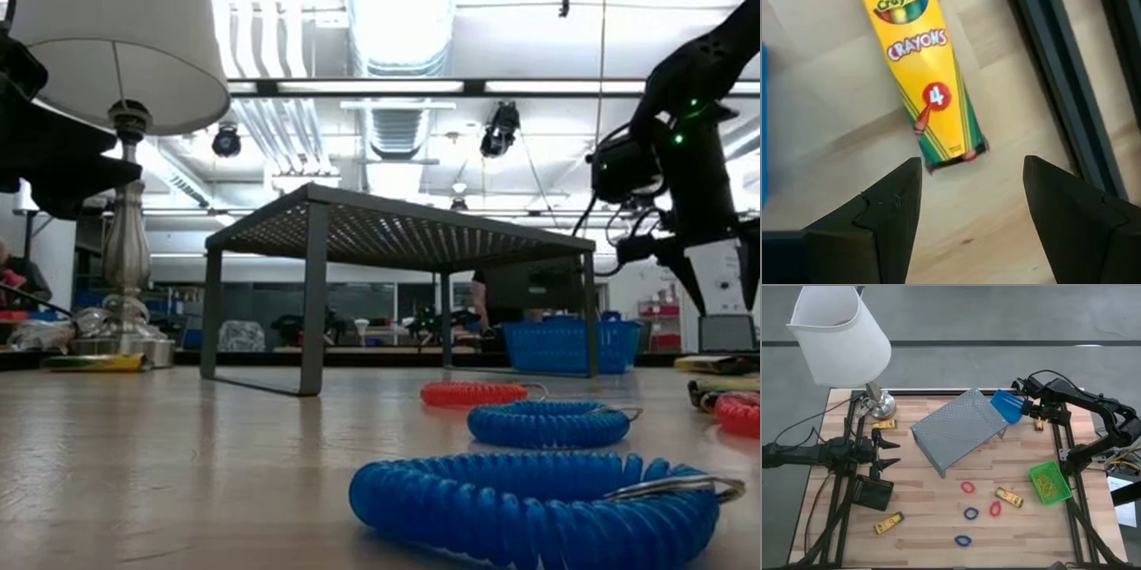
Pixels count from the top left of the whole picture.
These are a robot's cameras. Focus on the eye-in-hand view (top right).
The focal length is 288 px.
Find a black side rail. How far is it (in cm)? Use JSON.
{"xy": [1086, 82], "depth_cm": 16.5}
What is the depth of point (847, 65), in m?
0.159
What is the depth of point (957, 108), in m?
0.155
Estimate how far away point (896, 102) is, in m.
0.167
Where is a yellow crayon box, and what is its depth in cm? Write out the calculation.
Pixel: (923, 64)
Edges: (892, 73), (954, 53)
Apparent span = √((954 − 892)² + (73 − 53)²) = 65 px
Actual span ≈ 3.4 cm
Depth = focal length × actual span ÷ apparent span = 288 × 3.4 ÷ 65 = 15.1 cm
